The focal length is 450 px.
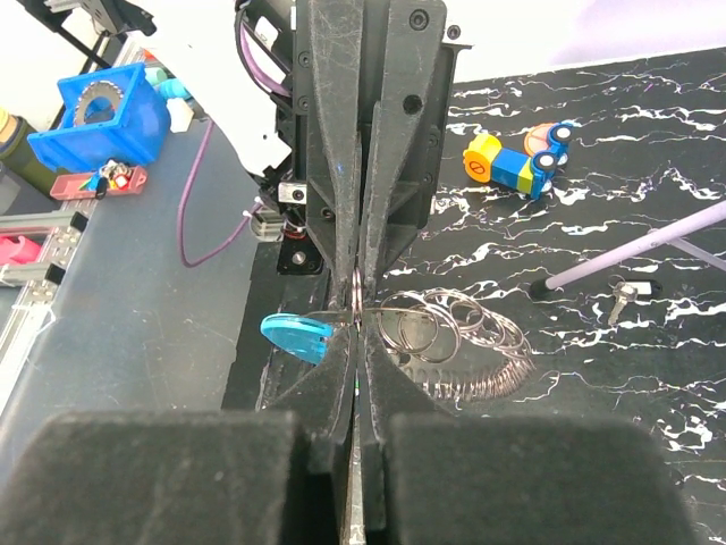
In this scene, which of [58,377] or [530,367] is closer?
[530,367]

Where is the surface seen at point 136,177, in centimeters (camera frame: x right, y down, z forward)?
(-42.0, -18.4, 81.7)

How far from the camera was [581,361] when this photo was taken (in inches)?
19.31

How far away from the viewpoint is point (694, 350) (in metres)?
0.465

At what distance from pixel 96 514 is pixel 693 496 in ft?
1.765

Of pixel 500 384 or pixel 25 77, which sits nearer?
pixel 500 384

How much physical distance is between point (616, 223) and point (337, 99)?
498 mm

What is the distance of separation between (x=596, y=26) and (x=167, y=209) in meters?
0.756

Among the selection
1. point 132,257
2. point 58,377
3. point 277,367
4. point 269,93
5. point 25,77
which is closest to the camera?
point 269,93

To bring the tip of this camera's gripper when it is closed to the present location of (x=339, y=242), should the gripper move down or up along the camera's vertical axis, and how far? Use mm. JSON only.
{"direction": "up", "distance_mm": 32}

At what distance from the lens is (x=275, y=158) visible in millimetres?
527

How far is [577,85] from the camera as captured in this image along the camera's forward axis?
658 mm

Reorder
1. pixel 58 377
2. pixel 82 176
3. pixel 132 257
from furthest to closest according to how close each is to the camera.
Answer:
pixel 82 176 → pixel 132 257 → pixel 58 377

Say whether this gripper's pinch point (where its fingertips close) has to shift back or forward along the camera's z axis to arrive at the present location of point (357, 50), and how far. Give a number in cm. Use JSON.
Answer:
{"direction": "forward", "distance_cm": 2.2}

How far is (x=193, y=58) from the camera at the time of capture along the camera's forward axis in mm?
428

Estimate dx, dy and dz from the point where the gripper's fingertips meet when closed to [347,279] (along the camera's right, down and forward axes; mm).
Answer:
(-4, -19, 6)

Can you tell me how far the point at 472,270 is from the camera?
0.573 metres

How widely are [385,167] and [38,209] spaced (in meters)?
2.244

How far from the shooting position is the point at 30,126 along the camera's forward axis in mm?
2010

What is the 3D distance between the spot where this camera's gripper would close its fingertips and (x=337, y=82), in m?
0.098

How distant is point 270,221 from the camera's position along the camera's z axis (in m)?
0.701

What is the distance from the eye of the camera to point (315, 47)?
17.2 cm

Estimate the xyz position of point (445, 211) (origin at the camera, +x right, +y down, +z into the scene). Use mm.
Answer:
(114, -91, 624)

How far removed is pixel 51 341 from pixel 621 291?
841 mm

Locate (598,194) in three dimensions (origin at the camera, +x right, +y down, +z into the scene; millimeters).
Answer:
(305, -107, 573)

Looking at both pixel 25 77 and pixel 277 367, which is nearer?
pixel 277 367

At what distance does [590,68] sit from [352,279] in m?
0.695
